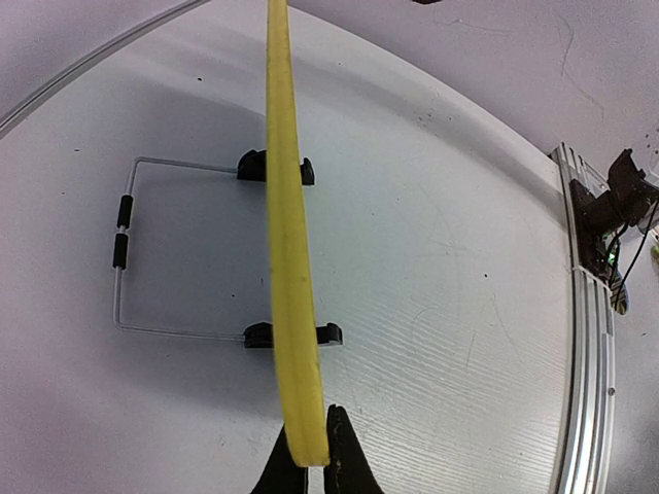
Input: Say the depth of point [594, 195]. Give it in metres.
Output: Roughly 0.541 m
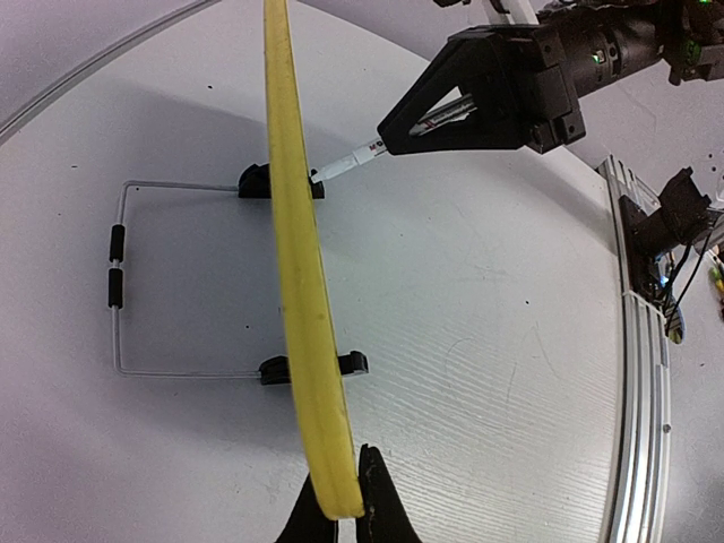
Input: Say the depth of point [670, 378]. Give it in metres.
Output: Roughly 0.364 m
